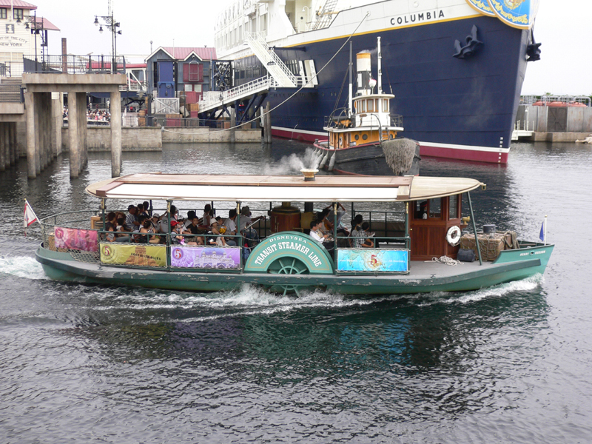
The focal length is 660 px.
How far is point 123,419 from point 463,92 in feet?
122

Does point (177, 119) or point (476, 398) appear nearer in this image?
point (476, 398)

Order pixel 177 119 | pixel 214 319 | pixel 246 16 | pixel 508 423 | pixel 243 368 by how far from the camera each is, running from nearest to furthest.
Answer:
pixel 508 423
pixel 243 368
pixel 214 319
pixel 177 119
pixel 246 16

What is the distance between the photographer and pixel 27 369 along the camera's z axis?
11555mm

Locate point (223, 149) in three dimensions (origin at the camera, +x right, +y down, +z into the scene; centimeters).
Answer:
(-611, -611, 5584)

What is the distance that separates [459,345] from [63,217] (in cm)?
1713

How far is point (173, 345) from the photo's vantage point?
12.7 m

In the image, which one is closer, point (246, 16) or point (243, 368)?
point (243, 368)

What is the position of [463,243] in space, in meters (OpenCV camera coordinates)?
(4.05, 0.51, 15.93)

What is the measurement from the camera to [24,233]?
21797 millimetres

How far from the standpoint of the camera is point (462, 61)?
42188mm

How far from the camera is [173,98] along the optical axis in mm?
74938

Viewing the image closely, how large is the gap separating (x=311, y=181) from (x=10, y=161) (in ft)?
103

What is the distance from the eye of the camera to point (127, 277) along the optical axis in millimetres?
15000

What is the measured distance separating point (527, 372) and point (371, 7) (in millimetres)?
39916

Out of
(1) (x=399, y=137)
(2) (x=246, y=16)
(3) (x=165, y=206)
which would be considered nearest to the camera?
(3) (x=165, y=206)

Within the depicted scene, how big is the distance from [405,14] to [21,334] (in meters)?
37.7

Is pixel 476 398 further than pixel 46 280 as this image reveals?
No

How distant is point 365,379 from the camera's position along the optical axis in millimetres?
11391

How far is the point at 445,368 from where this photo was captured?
11.8 metres

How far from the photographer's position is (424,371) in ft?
38.3

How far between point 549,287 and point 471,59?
28.5m

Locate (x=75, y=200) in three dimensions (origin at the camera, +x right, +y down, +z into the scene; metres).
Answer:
(-9.51, -0.91, 28.38)
